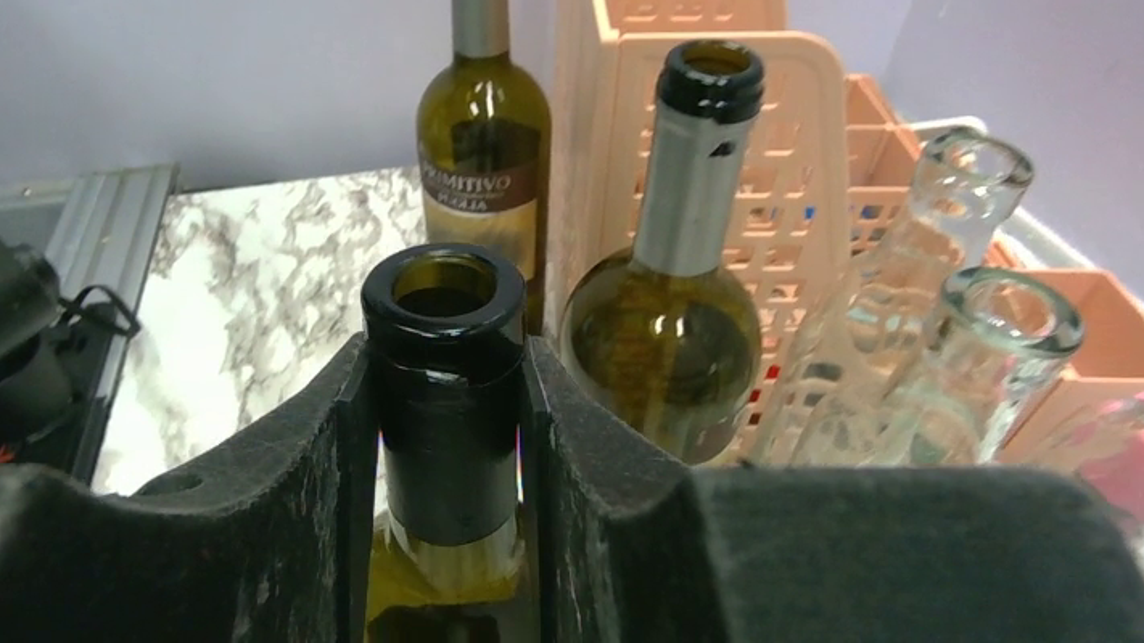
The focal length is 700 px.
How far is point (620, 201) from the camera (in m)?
0.285
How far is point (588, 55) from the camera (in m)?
0.280
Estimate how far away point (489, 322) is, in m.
0.118
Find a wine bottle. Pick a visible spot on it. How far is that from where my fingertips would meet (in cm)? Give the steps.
Where the fingertips would meet: pixel (455, 350), depth ≈ 14.9 cm
Wine bottle: pixel (483, 121), depth ≈ 35.6 cm
Forward = object depth - fingertip depth = 35.6 - 14.9 = 20.7 cm
Right of the fingertips ≈ 0.7 cm
Down from the fingertips ≈ -9.1 cm
Straight-line distance = sqrt(forward^2 + right^2 + down^2) = sqrt(20.7^2 + 0.7^2 + (-9.1)^2) = 22.6 cm
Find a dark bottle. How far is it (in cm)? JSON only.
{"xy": [449, 593], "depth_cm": 15.1}
